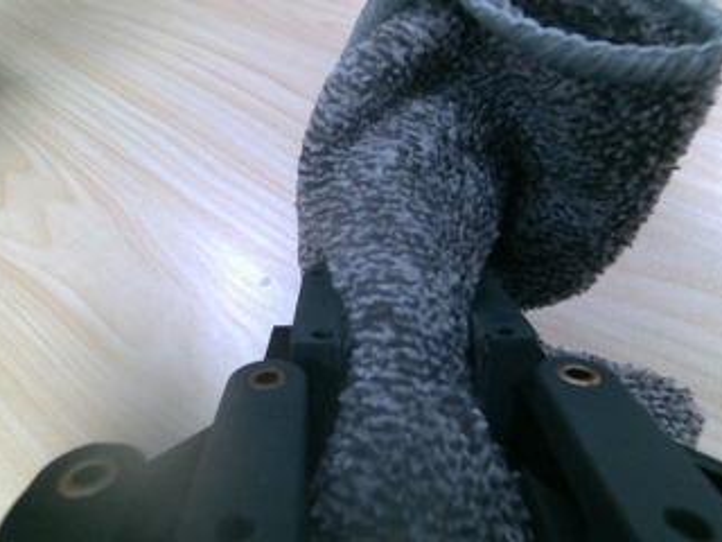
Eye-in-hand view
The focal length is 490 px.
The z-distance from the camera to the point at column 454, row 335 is 3 inches.
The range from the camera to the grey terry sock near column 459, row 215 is 3 inches.
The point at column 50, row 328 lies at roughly 7 inches from the camera.
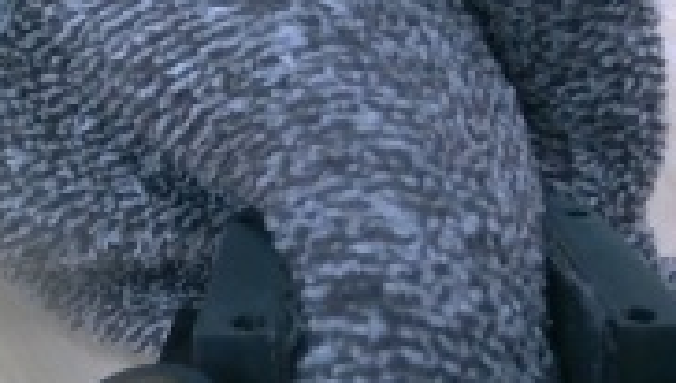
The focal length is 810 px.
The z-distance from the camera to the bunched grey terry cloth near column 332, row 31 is 3 inches.
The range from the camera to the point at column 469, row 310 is 3 inches.
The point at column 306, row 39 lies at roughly 3 inches from the camera.
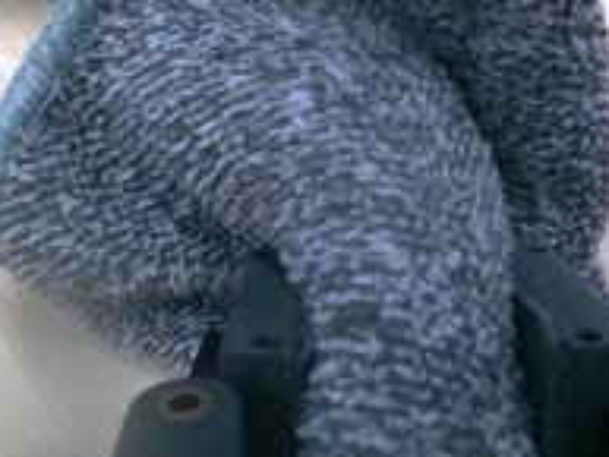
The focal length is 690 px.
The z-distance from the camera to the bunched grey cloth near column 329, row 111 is 3 inches.
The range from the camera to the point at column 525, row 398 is 3 inches.
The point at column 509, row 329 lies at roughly 3 inches from the camera.
